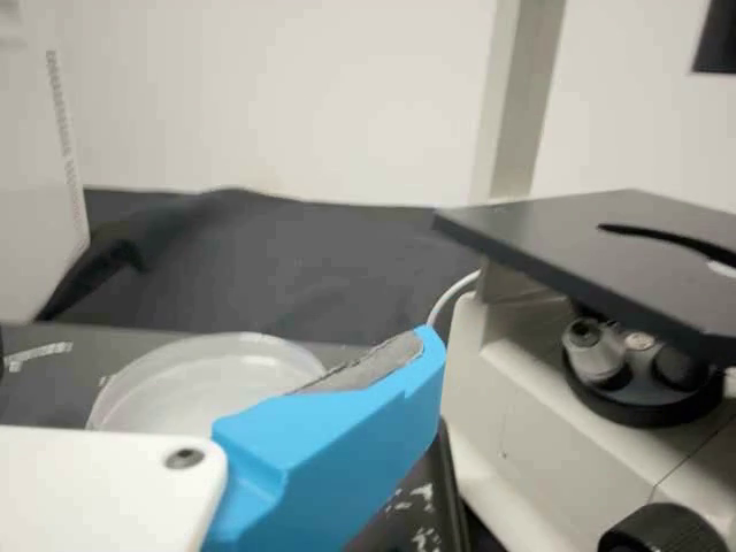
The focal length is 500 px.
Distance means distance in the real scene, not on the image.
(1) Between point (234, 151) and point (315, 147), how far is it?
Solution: 173 mm
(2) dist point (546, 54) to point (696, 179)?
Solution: 814 mm
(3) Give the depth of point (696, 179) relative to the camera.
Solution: 964 mm
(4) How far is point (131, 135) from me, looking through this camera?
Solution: 1056 mm
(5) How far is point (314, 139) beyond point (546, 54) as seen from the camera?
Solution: 700 mm
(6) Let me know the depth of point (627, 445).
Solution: 247 mm
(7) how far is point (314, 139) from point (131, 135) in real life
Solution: 385 mm
